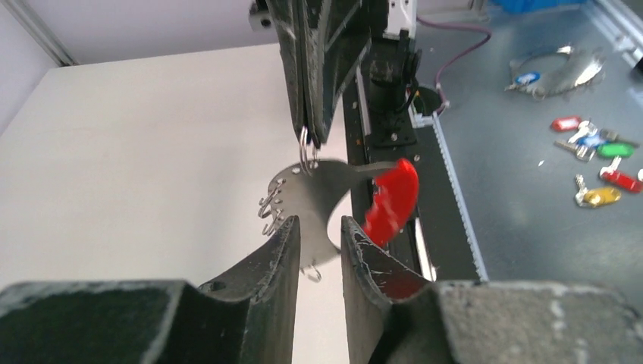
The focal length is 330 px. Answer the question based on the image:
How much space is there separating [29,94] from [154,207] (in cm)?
50.4

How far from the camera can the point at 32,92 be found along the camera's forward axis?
2.416ft

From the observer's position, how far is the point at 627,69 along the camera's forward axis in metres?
0.59

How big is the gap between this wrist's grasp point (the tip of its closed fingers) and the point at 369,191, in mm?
362

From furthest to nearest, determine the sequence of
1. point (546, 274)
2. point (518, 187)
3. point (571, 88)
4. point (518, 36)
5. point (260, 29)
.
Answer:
point (518, 36)
point (571, 88)
point (518, 187)
point (546, 274)
point (260, 29)

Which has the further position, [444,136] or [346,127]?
[346,127]

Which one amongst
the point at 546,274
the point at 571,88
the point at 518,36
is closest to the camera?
the point at 546,274

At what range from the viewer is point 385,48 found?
47.6 centimetres

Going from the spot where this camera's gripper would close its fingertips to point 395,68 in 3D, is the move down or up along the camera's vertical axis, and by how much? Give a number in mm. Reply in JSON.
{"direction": "up", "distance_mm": 188}

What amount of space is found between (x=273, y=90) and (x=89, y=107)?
399 mm

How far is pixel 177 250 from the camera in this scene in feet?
1.57

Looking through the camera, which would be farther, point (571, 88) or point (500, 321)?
point (571, 88)

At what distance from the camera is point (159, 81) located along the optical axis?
71.1 cm

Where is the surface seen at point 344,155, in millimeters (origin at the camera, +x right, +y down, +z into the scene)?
(36, -48, 551)

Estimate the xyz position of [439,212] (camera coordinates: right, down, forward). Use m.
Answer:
(0.166, 0.042, 0.466)

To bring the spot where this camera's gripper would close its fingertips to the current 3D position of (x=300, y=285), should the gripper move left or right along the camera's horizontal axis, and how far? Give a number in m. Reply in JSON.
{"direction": "left", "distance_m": 0.029}

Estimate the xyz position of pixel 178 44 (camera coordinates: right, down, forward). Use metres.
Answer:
(-0.362, -0.348, 0.810)

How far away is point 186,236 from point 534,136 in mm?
573

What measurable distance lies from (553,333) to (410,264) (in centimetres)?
42.2

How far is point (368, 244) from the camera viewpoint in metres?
0.11

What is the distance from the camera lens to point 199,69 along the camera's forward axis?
2.364 ft

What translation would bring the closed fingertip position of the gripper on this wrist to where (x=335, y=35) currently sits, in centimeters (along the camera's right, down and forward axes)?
(0.7, -8.4, -0.3)

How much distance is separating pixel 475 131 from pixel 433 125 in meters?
0.07

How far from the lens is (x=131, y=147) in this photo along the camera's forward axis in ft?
1.99

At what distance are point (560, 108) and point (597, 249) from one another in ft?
0.85

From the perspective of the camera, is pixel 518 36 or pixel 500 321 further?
pixel 518 36

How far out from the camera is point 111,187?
0.56 metres
